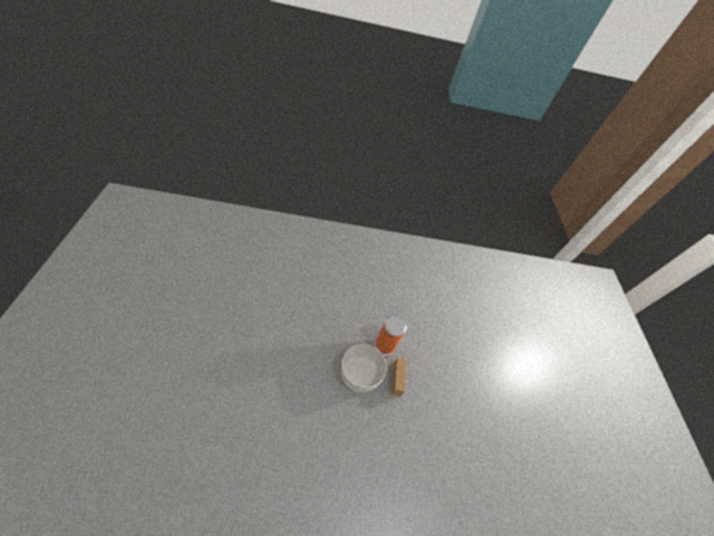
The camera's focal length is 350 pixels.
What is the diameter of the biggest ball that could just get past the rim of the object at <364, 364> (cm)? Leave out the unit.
10
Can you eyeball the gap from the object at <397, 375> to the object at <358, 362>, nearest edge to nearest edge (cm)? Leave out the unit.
3
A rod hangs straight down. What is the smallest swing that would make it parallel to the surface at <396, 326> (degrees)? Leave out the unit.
89
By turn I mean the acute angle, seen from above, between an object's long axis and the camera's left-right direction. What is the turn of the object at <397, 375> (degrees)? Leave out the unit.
82
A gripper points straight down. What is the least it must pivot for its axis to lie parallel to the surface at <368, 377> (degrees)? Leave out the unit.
90
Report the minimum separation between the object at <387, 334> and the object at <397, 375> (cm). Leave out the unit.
2
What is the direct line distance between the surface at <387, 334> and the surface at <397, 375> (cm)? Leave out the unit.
11
